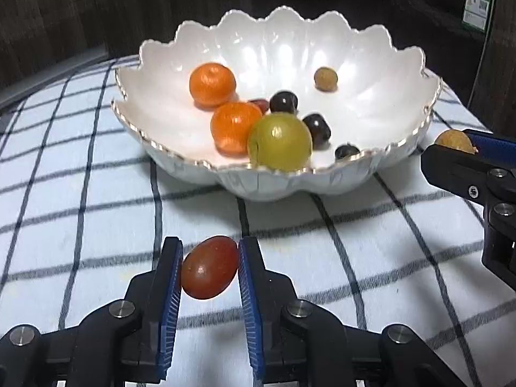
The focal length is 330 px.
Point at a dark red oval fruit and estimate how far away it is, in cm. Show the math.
Location: (208, 268)
Opposite edges: (192, 249), (228, 285)
Size in pixels = √((228 − 192)² + (285 − 249)²) = 51 px
Real size ≈ 1.8 cm
Distance = focal length × real size / size in pixels = 330 × 1.8 / 51 = 11.6 cm
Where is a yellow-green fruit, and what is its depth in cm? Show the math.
Location: (281, 139)
Opposite edges: (248, 141), (311, 141)
Size in pixels = 311 − 248 = 63 px
Real size ≈ 4.5 cm
Distance = focal length × real size / size in pixels = 330 × 4.5 / 63 = 23.6 cm
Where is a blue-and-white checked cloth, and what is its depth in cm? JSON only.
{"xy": [62, 208], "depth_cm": 25.7}
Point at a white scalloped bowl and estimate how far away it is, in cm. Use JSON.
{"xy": [379, 108], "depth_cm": 28.5}
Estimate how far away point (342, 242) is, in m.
0.206
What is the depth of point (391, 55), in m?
0.289
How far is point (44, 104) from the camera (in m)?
0.399
